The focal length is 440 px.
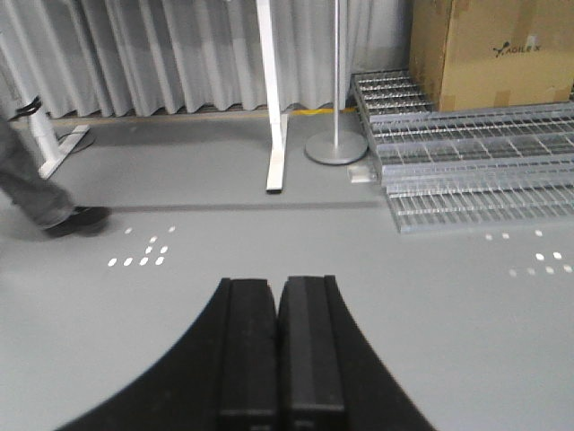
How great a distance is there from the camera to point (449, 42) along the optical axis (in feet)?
5.069

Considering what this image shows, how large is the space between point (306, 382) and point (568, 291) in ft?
4.588

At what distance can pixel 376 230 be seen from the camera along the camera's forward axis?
4.913ft

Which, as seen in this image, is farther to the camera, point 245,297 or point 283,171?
point 283,171

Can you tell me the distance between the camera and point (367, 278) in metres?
1.318

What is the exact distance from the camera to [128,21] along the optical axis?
2.079 m

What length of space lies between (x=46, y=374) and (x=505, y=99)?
1741 millimetres

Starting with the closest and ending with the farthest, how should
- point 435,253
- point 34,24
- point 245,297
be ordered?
1. point 245,297
2. point 435,253
3. point 34,24

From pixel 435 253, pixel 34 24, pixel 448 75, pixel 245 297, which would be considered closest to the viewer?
pixel 245 297

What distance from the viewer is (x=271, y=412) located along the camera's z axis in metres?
0.088

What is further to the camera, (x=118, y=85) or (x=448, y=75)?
(x=118, y=85)

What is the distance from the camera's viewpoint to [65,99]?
2.387 m

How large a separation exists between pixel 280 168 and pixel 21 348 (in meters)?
1.066

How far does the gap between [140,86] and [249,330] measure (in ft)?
7.557

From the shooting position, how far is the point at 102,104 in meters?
2.324

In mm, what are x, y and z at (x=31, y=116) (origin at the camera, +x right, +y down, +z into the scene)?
(-1044, -335, 1907)

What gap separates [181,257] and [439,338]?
0.817m

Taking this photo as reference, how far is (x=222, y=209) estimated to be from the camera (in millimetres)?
1662

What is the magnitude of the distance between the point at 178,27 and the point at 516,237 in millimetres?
1670

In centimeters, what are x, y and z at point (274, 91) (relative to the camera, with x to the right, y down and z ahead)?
(-0.5, -41.5, 177.5)

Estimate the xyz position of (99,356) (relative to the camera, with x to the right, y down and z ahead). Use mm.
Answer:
(-466, 428, 1174)

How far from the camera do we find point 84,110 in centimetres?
239.1
